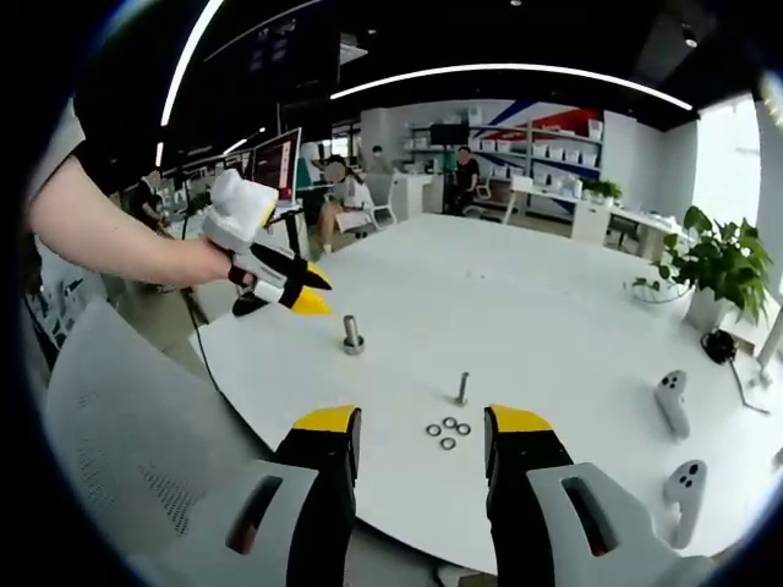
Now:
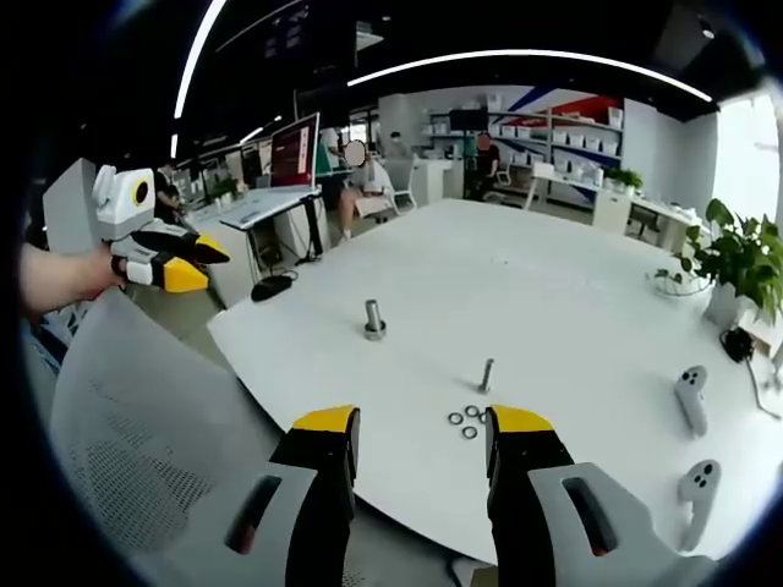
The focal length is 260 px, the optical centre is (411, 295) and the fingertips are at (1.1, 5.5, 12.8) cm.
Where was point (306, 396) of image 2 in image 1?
[287, 410]
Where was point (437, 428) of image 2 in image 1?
[416, 440]
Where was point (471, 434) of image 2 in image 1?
[449, 445]
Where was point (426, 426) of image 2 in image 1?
[406, 437]
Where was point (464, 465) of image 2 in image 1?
[443, 476]
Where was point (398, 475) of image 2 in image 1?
[380, 486]
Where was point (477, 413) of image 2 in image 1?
[455, 425]
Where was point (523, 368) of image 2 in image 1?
[499, 380]
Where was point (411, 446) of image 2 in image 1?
[392, 458]
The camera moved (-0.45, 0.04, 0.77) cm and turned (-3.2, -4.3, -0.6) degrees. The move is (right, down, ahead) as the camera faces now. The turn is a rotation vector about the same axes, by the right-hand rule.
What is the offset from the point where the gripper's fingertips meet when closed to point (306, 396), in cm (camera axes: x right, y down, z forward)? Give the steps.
Match in image 1: (287, 410)
Lens distortion: too large to triangulate
Depth: about 31.7 cm
Right of the camera: about -14.5 cm
Down from the camera: about 14.0 cm
From the fingertips = (right, down, depth) - fingertips = (-14.5, 14.0, 31.7) - (1.1, 5.5, 12.8) = (-15.6, 8.5, 18.9) cm
Is that point where the fingertips would close? no
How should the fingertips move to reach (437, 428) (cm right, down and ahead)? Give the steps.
Match in image 1: (416, 440)
Lens distortion: too large to triangulate
Depth: about 27.5 cm
Right of the camera: about 3.0 cm
Down from the camera: about 15.7 cm
From the fingertips = (right, down, depth) - fingertips = (3.0, 15.7, 27.5) - (1.1, 5.5, 12.8) = (1.9, 10.2, 14.7) cm
Is that point where the fingertips would close? no
